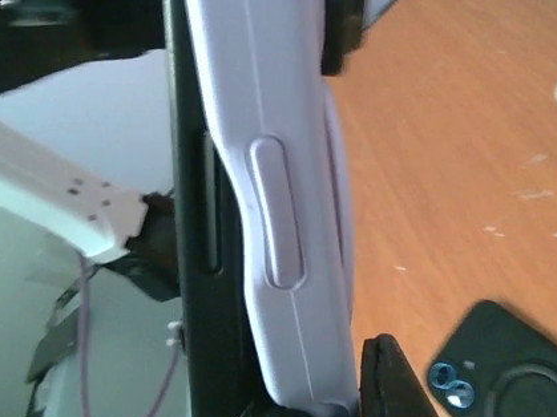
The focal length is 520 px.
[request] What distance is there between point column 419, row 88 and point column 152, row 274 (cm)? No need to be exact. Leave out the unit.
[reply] 32
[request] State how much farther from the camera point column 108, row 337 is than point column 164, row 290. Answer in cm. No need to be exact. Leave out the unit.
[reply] 29
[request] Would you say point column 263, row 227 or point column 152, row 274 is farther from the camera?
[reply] point column 152, row 274
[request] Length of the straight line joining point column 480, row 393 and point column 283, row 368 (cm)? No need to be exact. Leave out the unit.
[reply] 29
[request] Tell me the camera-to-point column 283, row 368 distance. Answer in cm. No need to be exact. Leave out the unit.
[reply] 7
